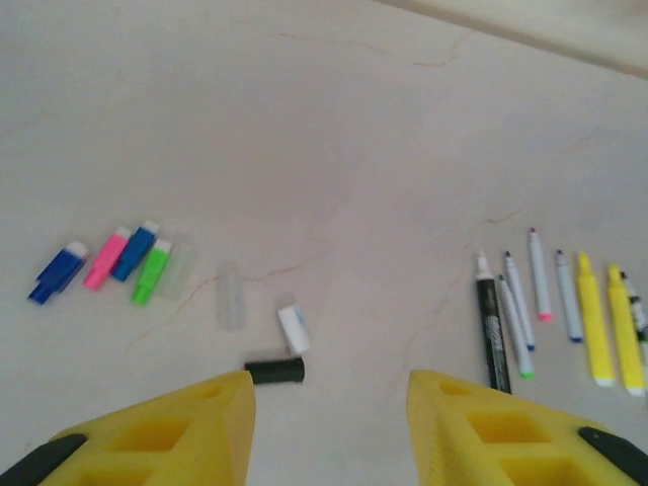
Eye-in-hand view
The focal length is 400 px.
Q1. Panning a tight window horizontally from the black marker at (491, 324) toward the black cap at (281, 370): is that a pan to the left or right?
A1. left

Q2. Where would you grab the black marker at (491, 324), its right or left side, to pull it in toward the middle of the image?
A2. left

